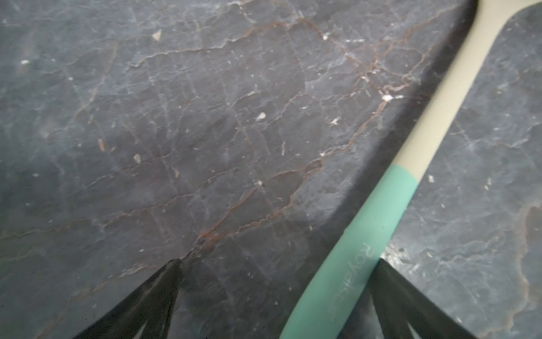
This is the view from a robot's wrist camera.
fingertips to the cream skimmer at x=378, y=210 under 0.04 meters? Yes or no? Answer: no
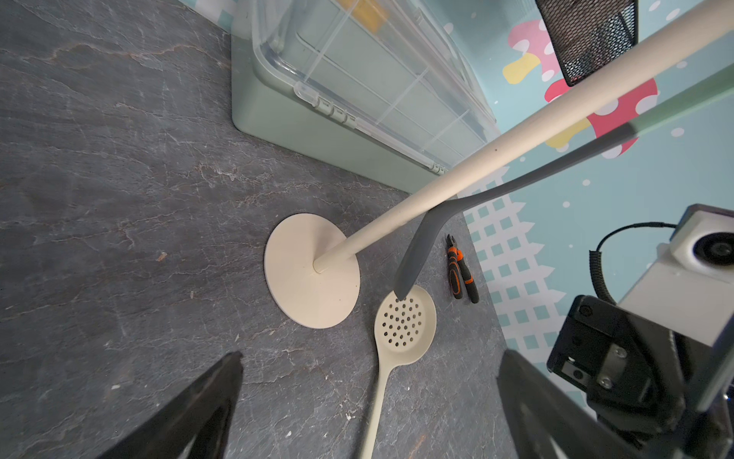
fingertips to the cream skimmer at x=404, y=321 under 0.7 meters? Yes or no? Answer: yes
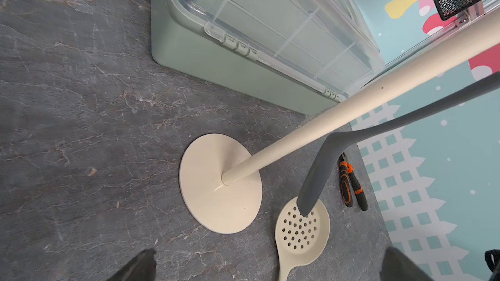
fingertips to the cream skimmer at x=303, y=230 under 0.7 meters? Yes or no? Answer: yes
